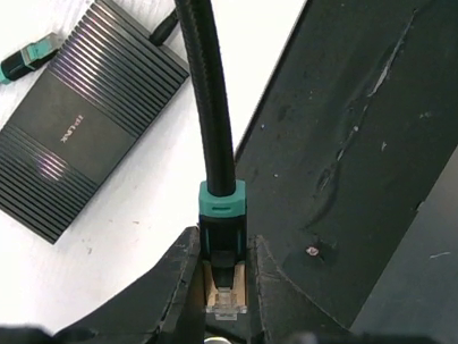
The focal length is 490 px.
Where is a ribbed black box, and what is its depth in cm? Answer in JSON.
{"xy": [108, 83], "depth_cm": 28.2}
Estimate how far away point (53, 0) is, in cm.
28.9
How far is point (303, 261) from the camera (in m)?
0.351
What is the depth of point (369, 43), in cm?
30.6
